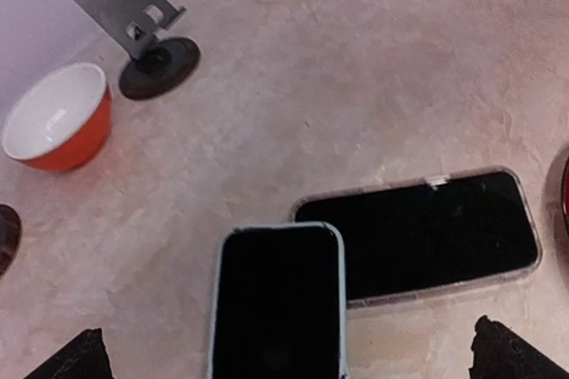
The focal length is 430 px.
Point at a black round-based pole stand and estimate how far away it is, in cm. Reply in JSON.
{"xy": [151, 75], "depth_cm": 41.7}
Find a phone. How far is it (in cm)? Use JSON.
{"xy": [439, 232], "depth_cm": 24.2}
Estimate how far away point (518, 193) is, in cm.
24.3
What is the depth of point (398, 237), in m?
0.248
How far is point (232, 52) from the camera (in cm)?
42.6
